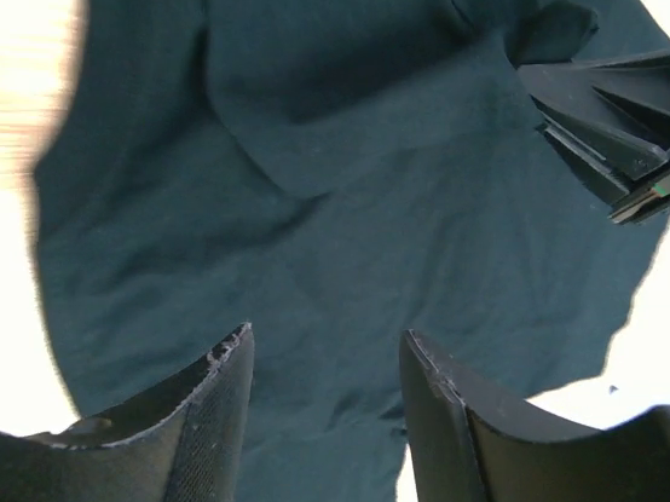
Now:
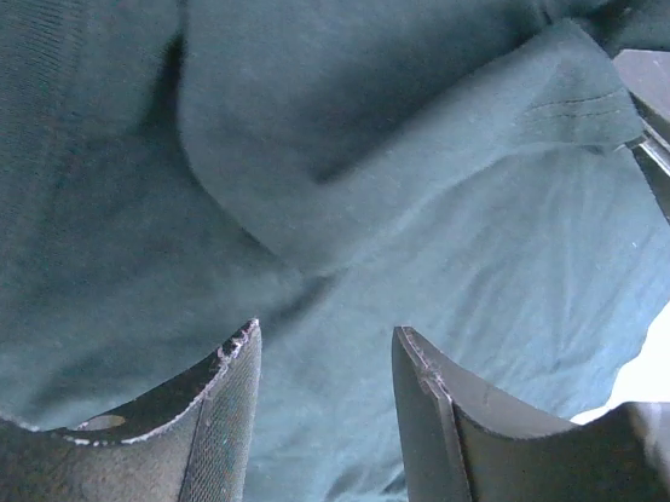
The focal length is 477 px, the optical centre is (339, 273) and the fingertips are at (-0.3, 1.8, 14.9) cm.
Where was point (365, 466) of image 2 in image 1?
[366, 392]
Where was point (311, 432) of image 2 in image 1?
[312, 337]
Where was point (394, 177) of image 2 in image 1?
[356, 135]
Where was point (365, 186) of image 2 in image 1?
[334, 138]
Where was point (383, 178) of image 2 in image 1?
[348, 134]
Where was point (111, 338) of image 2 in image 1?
[165, 233]
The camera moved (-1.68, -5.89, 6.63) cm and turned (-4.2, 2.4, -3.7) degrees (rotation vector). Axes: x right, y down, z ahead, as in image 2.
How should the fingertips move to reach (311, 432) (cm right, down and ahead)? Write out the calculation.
Match in image 1: (312, 337)
Lens distortion: small
Corrected for the turn = (312, 337) rotated by (4.2, -2.4, 3.7) degrees = (289, 299)
Parallax in y = 299 - 432 = -133 px
Pixels from centre = 299 - 273 = 26 px
Depth = (focal length * move down - pixels from centre * move ahead) / parallax = (477 * (-5.89) - 26 * 6.63) / (-133) = (-2809.53 - 172.38) / (-133) = -2981.91 / (-133) = 22.4 cm
Right of the camera = (x - centre x) * depth / focal length = (311 - 339) * 22.4 / 477 = -1.3 cm
Down from the camera = (y - centre y) * depth / focal length = (432 - 273) * 22.4 / 477 = 7.5 cm
From the fingertips = (right, down, depth) - fingertips = (-1.3, 7.5, 22.4) - (-0.3, 1.8, 14.9) = (-1.0, 5.7, 7.5) cm
Is that point where the fingertips would close? no
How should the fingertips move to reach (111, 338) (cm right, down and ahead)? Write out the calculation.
Match in image 1: (165, 233)
Lens distortion: small
Corrected for the turn = (165, 233) rotated by (4.2, -2.4, 3.7) degrees = (144, 184)
Parallax in y = 184 - 338 = -154 px
Pixels from centre = 184 - 273 = -89 px
Depth = (focal length * move down - pixels from centre * move ahead) / parallax = (477 * (-5.89) - (-89) * 6.63) / (-154) = (-2809.53 - (-590.07)) / (-154) = -2219.46 / (-154) = 14.4 cm
Right of the camera = (x - centre x) * depth / focal length = (111 - 339) * 14.4 / 477 = -6.9 cm
Down from the camera = (y - centre y) * depth / focal length = (338 - 273) * 14.4 / 477 = 2.0 cm
From the fingertips = (right, down, depth) - fingertips = (-6.9, 2.0, 14.4) - (-0.3, 1.8, 14.9) = (-6.6, 0.2, -0.5) cm
Is that point where the fingertips would close? no
